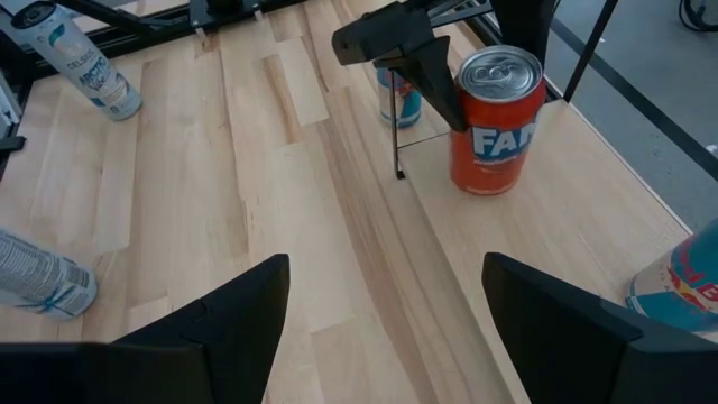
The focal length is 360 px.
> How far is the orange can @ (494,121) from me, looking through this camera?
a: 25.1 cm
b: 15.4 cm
a
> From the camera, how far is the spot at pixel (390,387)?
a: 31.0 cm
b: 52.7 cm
a
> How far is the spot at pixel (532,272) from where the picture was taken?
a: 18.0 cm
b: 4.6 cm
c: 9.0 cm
c
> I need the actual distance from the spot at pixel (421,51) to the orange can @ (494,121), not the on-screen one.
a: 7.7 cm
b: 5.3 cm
a
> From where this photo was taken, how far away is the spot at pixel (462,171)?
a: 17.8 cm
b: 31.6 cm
b
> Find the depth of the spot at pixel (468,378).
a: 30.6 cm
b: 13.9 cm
a
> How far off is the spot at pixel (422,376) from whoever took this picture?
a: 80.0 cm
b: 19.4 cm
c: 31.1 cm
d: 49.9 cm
c
